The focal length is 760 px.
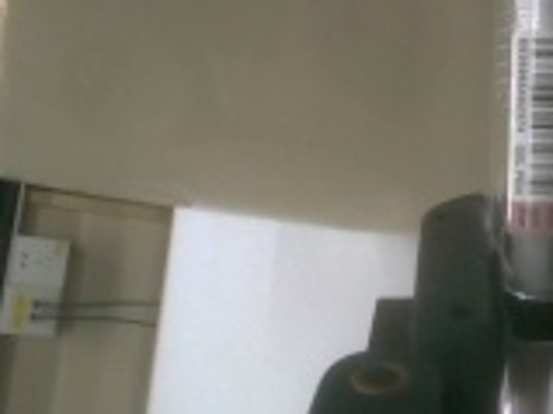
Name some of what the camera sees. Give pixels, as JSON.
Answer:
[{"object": "clear tube", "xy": [540, 144]}]

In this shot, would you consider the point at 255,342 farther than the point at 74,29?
Yes

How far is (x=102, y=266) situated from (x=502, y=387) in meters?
1.481

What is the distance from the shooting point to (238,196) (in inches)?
6.15

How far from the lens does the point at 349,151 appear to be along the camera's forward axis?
0.154m

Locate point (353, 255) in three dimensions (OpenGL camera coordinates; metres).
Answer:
(0.026, -0.016, -0.249)

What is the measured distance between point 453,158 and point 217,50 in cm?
5.5

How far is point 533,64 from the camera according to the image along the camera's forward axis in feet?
0.250

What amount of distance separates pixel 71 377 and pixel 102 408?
0.083 meters

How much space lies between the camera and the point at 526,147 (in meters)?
0.079

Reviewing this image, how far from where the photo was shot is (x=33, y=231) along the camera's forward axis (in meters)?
1.492

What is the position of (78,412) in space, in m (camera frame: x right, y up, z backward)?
(-0.352, -0.380, -1.513)

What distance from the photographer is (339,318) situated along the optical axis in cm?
25.2

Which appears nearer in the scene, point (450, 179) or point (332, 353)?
point (450, 179)

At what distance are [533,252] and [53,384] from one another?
1.514 meters

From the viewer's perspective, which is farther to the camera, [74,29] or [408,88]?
[408,88]

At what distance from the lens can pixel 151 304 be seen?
1.553 m

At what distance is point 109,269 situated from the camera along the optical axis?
1530 mm
